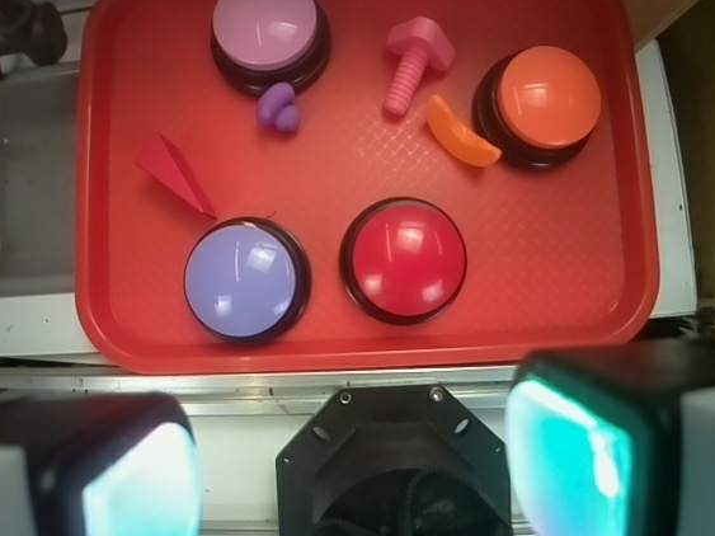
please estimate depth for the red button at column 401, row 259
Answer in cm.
27.1 centimeters
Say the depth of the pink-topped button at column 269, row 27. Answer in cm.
27.6 centimeters
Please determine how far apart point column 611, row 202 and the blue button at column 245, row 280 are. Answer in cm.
26.9 centimeters
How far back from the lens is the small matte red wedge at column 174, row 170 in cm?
27.0 centimeters
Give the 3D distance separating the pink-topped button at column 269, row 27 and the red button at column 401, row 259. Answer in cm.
18.0 centimeters
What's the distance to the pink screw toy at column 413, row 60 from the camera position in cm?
28.6 centimeters
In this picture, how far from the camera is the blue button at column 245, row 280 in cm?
26.2 centimeters
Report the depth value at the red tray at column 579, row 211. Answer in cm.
30.3 centimeters
